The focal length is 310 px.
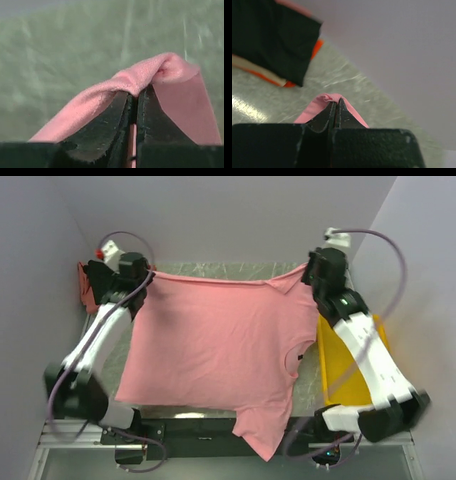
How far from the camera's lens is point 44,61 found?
2.002ft

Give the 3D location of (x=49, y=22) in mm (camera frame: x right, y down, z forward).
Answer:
(-129, -129, 643)

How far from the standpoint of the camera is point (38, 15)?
0.66 m

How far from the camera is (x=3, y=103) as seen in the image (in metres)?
0.60

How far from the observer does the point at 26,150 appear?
3.6cm

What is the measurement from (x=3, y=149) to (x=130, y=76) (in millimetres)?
105

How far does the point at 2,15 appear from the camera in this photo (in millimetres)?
677

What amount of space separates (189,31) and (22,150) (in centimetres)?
55.6

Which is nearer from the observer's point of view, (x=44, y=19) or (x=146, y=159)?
(x=146, y=159)

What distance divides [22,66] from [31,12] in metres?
0.13

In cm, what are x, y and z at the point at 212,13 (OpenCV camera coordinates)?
(19.3, -13.5, 56.1)

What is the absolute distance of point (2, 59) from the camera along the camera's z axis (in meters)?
0.64

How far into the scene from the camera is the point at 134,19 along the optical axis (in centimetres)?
59.8

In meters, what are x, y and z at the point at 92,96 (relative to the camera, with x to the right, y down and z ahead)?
(-0.009, 0.006, 0.156)

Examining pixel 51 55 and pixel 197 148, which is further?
pixel 51 55

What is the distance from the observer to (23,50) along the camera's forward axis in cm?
63.2

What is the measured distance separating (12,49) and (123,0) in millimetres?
244

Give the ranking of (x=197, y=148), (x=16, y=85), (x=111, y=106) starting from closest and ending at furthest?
1. (x=197, y=148)
2. (x=111, y=106)
3. (x=16, y=85)

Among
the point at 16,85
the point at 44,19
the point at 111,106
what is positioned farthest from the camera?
the point at 44,19

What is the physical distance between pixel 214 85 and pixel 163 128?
451 mm

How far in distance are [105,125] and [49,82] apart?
51.0cm

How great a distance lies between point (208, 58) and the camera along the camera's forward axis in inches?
20.90
